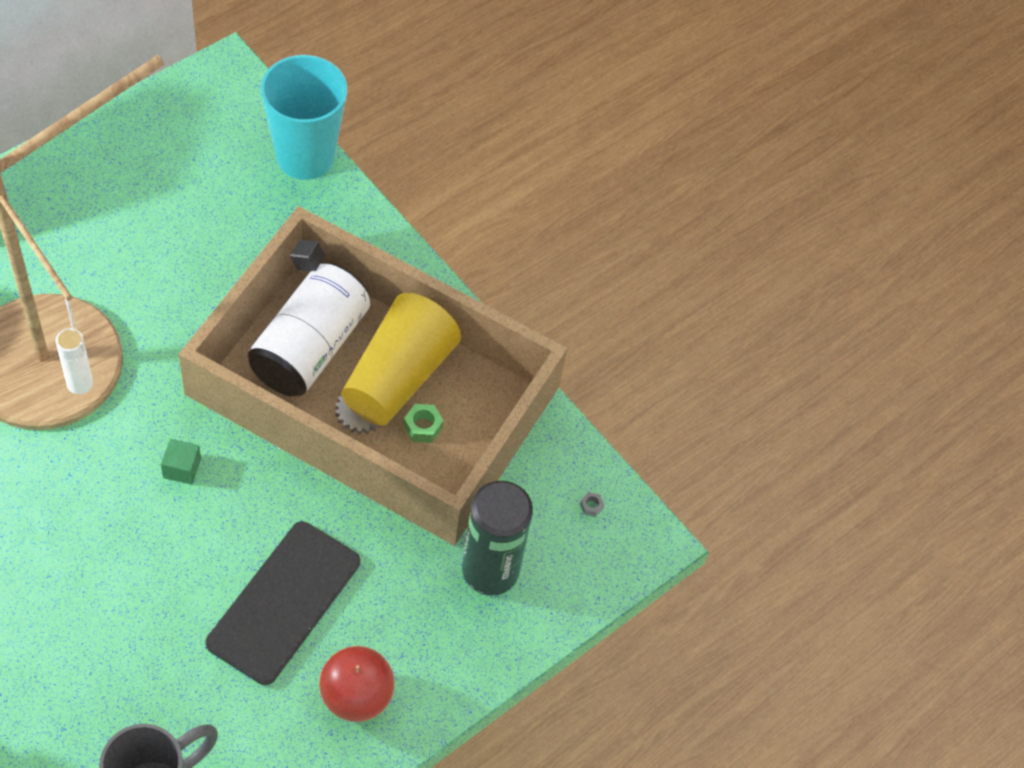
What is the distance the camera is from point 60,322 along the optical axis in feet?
5.59

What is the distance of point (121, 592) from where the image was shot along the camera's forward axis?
1586 mm

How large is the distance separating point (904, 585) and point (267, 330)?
48.00 inches

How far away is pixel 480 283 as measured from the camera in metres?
2.73

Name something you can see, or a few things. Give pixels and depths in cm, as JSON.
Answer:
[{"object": "nut", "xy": [425, 414], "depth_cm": 169.2}, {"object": "can", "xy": [496, 537], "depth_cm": 150.6}]

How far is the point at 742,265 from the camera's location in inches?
109.89

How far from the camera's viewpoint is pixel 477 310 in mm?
1681

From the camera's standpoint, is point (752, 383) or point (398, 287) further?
point (752, 383)

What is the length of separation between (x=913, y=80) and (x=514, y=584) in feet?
5.60

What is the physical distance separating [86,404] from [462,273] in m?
1.14

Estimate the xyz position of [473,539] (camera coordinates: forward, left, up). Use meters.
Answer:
(1.536, 0.033, -0.135)

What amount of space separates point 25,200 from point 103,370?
22.7 centimetres

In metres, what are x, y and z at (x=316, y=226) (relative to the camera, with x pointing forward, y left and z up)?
(1.714, 0.189, 0.152)

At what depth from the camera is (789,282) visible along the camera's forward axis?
278.3 cm

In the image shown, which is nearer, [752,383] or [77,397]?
[77,397]

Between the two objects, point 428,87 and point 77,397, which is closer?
point 77,397

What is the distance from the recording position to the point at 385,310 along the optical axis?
1.76 m

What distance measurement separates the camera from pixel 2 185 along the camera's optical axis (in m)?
1.45
